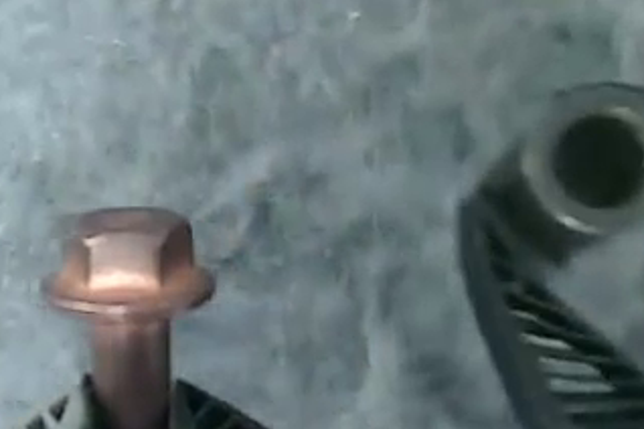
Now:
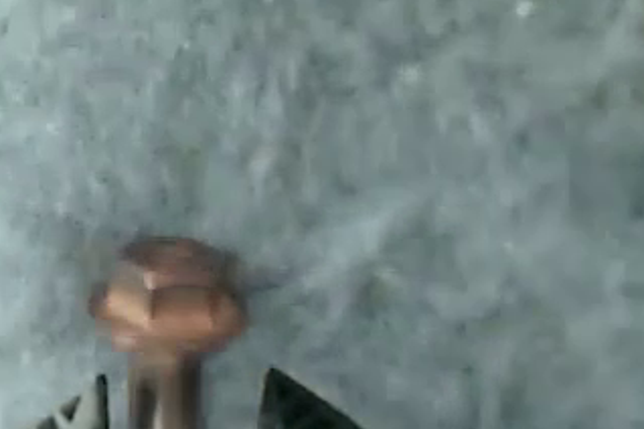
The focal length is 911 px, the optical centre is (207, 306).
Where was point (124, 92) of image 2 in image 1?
[79, 75]
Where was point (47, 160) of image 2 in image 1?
[24, 124]
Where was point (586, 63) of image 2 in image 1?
[399, 47]
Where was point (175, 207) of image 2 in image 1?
[117, 154]
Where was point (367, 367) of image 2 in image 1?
[268, 275]
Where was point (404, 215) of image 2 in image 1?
[284, 157]
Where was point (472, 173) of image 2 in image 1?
[330, 125]
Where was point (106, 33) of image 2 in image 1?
[66, 36]
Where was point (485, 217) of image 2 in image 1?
[343, 157]
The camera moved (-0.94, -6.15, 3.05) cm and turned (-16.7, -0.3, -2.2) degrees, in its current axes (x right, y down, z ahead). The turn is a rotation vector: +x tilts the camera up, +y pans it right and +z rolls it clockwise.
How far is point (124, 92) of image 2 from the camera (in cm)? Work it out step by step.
In image 1: (79, 75)
Lens distortion: small
Without the rotation = (79, 75) rotated by (16.7, 0.3, 2.2) degrees = (83, -245)
Shift in y = -245 - 92 = -337 px
Pixels from centre = -245 - 306 = -551 px
Depth = (focal length * move down - pixels from centre * move ahead) / shift = (911 * (-6.15) - (-551) * 3.05) / (-337) = (-5602.65 - (-1680.55)) / (-337) = -3922.1 / (-337) = 11.6 cm
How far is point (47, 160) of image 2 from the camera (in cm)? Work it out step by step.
In image 1: (24, 124)
Lens distortion: small
Without the rotation = (24, 124) rotated by (16.7, 0.3, 2.2) degrees = (22, -186)
Shift in y = -186 - 160 = -346 px
Pixels from centre = -186 - 306 = -492 px
Depth = (focal length * move down - pixels from centre * move ahead) / shift = (911 * (-6.15) - (-492) * 3.05) / (-346) = (-5602.65 - (-1500.6)) / (-346) = -4102.05 / (-346) = 11.9 cm
